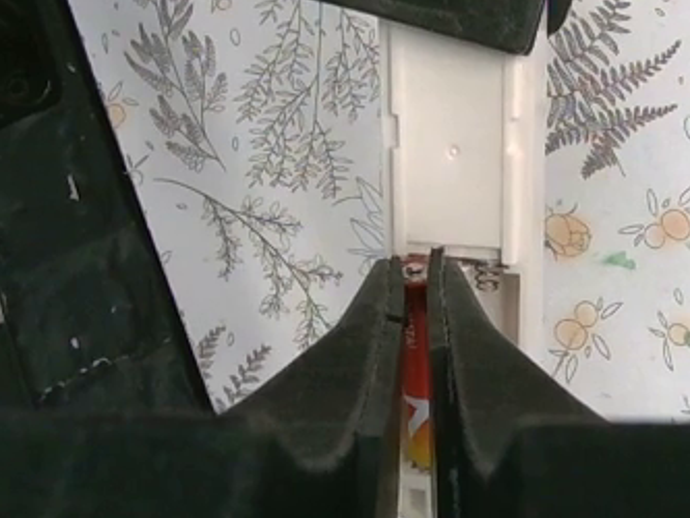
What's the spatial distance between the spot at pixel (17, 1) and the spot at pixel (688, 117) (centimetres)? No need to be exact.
29 cm

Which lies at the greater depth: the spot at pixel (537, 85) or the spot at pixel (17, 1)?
the spot at pixel (17, 1)

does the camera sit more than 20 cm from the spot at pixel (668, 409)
yes

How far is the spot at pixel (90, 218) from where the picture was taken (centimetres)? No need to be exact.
35 cm

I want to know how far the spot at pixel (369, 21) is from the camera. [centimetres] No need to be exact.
34 cm

